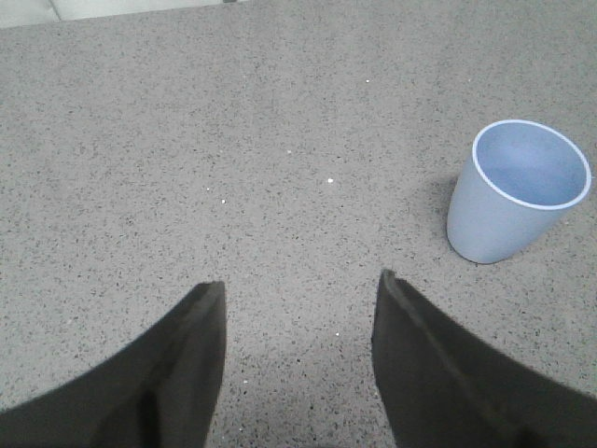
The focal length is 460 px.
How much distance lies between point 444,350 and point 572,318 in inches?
13.57

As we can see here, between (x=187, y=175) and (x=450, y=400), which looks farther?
(x=187, y=175)

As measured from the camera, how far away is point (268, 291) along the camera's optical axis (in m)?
0.369

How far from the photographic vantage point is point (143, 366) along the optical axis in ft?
0.252

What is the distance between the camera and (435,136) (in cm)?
46.8

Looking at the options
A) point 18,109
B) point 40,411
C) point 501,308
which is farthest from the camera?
point 18,109

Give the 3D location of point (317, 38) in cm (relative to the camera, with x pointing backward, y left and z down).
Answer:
(-55.3, -2.2, -19.8)

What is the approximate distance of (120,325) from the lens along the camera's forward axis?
35.1 centimetres

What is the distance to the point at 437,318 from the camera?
94 mm

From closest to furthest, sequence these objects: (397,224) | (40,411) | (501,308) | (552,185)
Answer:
(40,411) < (552,185) < (501,308) < (397,224)

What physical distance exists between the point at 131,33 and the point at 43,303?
13.33 inches

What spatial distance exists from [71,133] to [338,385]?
34.7 cm

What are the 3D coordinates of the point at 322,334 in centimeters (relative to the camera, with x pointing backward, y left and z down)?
(-35.0, -1.8, 10.0)

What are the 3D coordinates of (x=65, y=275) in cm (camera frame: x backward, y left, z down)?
(-37.3, 18.9, 5.9)

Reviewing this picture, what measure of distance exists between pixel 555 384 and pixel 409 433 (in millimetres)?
34

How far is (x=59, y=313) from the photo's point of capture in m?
0.355

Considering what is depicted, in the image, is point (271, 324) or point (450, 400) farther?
point (271, 324)

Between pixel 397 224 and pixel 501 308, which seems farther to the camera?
pixel 397 224

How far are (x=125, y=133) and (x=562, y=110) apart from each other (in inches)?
18.06

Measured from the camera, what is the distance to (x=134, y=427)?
67mm

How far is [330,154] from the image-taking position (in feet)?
1.484

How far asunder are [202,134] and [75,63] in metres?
0.185

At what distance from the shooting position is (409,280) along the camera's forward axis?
0.377 meters
